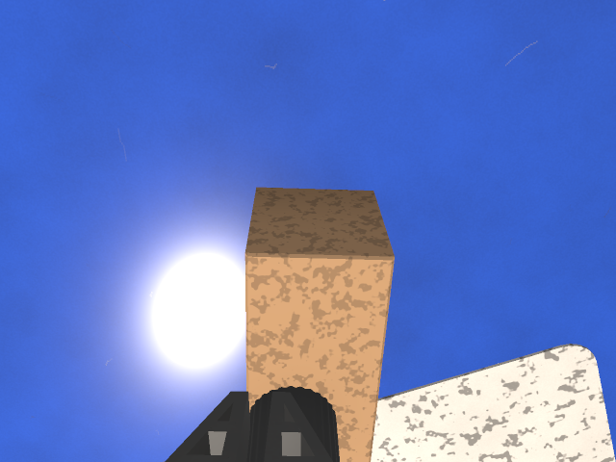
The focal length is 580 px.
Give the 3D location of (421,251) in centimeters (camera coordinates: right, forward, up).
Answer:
(4.4, 22.7, -0.8)

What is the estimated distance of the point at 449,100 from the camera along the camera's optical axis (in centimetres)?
20.2

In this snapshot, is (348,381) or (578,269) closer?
(348,381)

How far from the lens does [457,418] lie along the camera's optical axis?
263mm

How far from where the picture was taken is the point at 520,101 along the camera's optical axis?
20.2 cm

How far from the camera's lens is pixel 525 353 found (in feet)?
0.82

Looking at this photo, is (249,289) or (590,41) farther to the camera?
(590,41)

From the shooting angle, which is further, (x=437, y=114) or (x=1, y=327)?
(x=1, y=327)

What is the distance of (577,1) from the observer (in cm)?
18.8

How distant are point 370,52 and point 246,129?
50 mm

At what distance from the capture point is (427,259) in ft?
0.75

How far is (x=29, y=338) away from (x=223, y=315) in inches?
3.22

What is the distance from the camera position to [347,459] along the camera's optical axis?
0.20m

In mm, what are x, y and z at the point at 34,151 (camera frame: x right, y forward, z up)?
(-97, 207, 28)

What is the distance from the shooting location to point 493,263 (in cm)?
23.0

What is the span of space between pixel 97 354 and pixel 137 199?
7.5 centimetres

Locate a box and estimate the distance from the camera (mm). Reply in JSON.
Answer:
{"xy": [320, 302], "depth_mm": 174}

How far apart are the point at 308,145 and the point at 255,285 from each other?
0.06m
